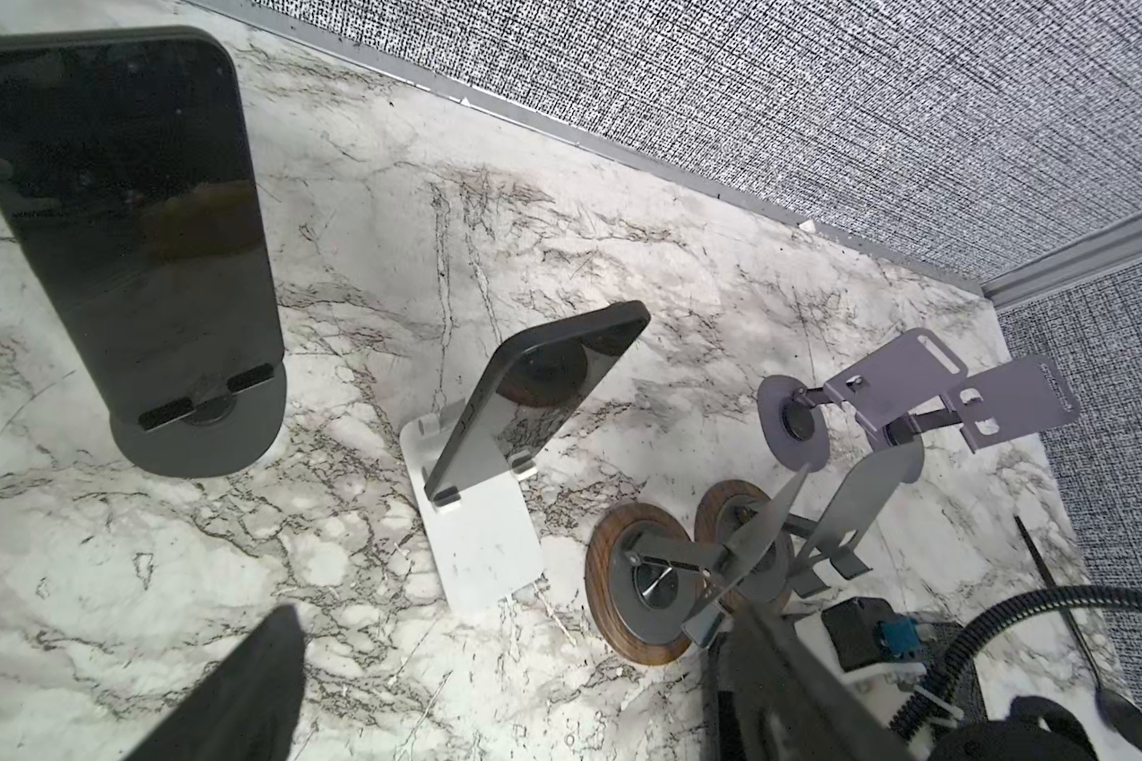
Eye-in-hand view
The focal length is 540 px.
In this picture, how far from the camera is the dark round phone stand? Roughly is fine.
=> 287 millimeters
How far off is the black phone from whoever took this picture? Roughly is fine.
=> 176 millimeters
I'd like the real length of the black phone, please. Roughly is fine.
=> 149 millimeters
